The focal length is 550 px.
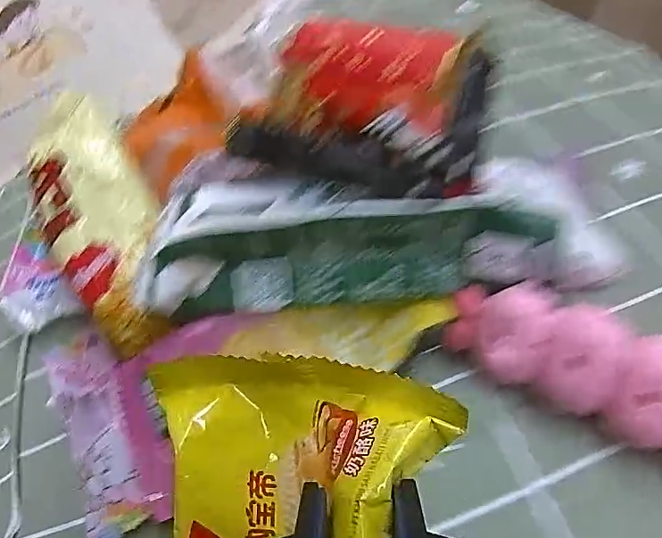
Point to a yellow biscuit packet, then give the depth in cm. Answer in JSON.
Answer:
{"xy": [283, 460], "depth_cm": 11.7}

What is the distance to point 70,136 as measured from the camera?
0.746 feet

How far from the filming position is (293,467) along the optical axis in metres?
0.116

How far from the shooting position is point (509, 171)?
21.2 cm

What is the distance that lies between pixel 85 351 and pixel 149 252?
0.315ft

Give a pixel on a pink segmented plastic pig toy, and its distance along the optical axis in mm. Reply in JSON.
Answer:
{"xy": [657, 389], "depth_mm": 135}

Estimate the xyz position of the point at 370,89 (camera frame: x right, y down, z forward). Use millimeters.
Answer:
(17, -83, 244)

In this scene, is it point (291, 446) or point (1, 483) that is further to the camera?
point (1, 483)

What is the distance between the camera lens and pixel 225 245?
179 mm

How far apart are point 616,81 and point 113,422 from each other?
34.7 centimetres

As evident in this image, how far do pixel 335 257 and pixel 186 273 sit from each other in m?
0.050

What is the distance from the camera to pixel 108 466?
19.6cm

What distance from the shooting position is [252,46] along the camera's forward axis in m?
0.314

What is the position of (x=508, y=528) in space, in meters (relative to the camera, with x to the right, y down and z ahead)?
(0.052, 0.075, 0.142)

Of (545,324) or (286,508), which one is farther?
(545,324)

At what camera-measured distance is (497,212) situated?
0.178 meters

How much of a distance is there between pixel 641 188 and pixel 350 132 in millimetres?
145

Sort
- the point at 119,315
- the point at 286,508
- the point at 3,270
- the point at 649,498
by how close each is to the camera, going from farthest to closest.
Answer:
the point at 3,270
the point at 119,315
the point at 649,498
the point at 286,508

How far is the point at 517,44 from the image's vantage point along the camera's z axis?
1.252 ft
